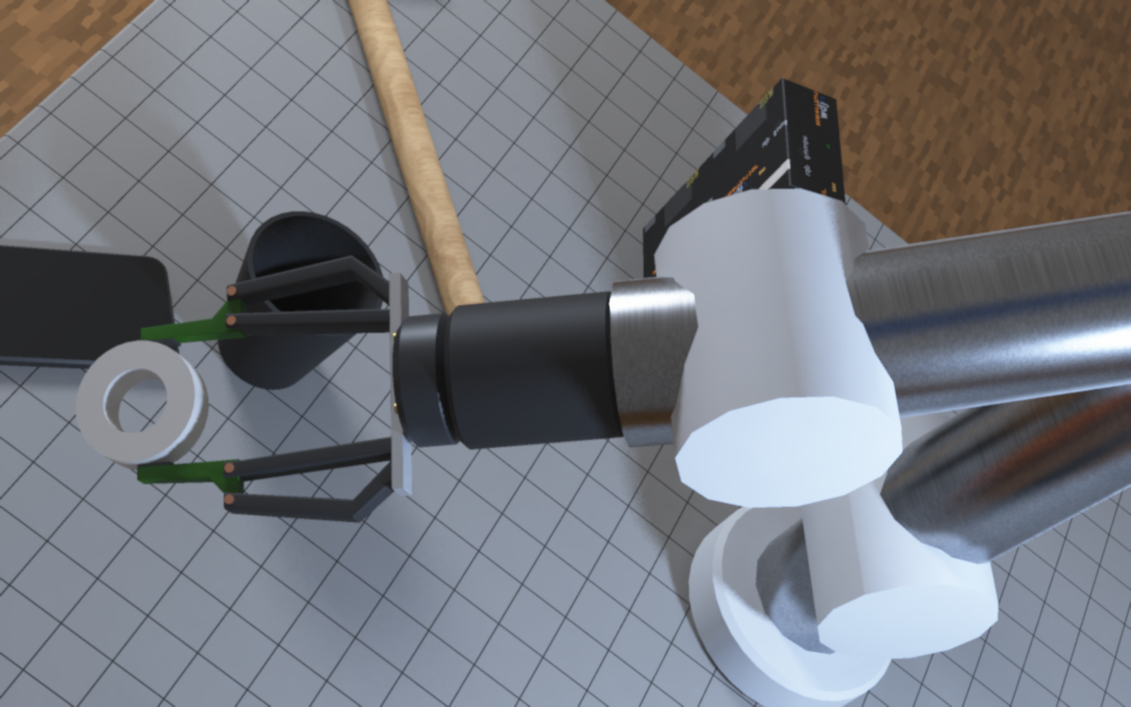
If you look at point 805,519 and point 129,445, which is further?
point 805,519

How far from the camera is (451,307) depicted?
44.73 inches

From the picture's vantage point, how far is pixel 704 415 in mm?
805

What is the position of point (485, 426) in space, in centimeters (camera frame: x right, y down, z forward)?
(-3.6, 3.3, 85.3)

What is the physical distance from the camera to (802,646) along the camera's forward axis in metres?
1.108

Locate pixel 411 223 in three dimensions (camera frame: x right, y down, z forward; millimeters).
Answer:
(-97, -82, 1177)

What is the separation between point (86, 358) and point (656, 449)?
14.30 inches

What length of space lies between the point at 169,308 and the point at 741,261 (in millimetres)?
371

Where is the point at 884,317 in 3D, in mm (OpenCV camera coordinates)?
(139, -16, 821)

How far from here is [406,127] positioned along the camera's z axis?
46.62 inches

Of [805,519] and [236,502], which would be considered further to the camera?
[805,519]

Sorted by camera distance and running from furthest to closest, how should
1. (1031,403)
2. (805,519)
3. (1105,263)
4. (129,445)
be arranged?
(805,519)
(1031,403)
(129,445)
(1105,263)

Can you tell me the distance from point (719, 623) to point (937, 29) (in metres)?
1.973

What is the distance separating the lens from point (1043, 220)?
277.8cm

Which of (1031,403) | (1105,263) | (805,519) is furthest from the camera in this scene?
(805,519)

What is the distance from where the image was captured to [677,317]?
0.831 meters

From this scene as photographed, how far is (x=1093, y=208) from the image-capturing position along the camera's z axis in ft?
9.371

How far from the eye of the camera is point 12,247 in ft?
3.347

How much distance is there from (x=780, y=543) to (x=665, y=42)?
155.5cm

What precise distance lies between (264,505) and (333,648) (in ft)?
0.513

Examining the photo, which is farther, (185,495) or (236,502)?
(185,495)

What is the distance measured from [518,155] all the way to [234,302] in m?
0.385

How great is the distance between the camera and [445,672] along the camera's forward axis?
1.025 meters
